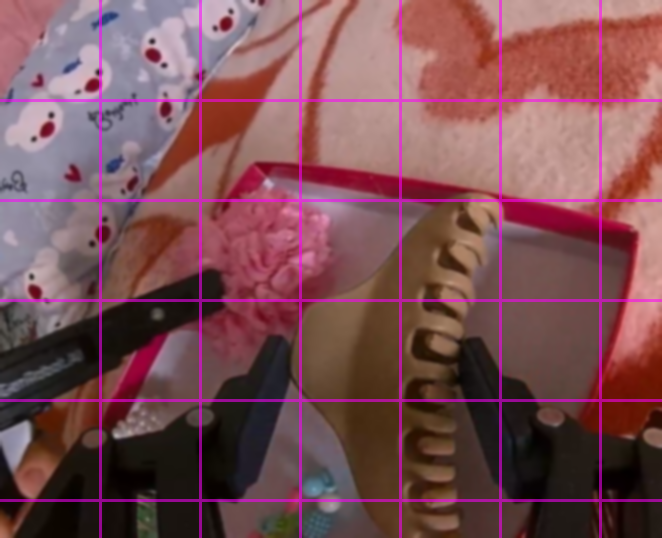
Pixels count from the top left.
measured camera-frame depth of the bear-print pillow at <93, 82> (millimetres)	302
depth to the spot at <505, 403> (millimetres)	79
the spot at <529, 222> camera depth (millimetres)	121
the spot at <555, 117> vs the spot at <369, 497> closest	spot at <369, 497>
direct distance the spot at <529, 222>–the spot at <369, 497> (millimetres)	107
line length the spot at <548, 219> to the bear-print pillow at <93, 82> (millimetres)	412
